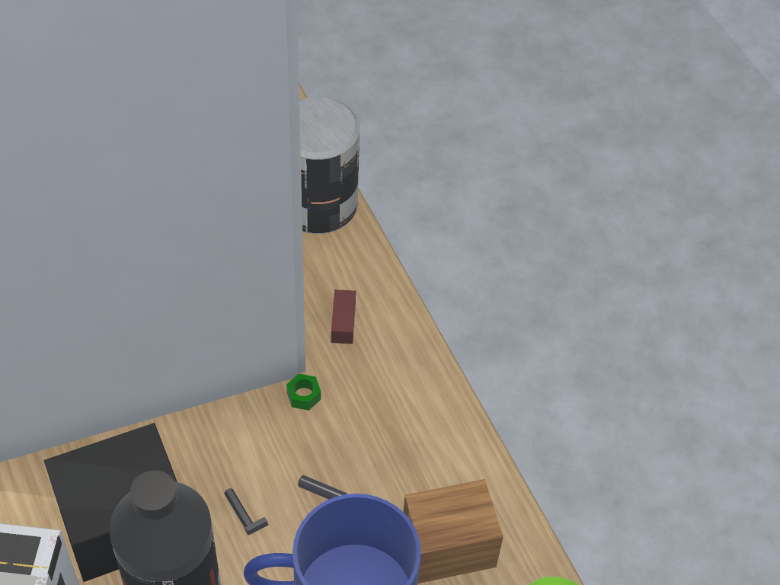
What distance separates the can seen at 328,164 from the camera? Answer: 117.4 cm
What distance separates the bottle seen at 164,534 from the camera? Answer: 91.7 cm
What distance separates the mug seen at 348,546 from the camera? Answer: 106.4 cm
